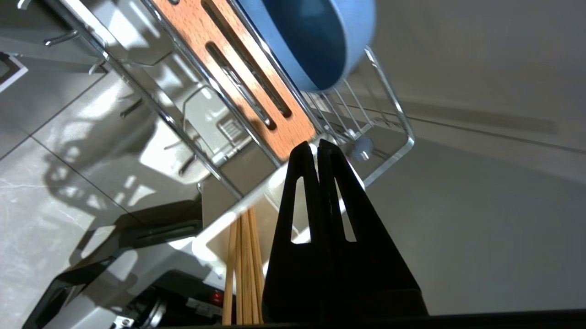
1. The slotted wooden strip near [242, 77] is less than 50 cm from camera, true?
yep
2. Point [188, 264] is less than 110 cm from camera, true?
yep
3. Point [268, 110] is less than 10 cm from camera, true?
nope
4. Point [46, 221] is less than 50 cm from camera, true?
nope
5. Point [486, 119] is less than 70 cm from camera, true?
yep
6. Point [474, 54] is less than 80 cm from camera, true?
yep
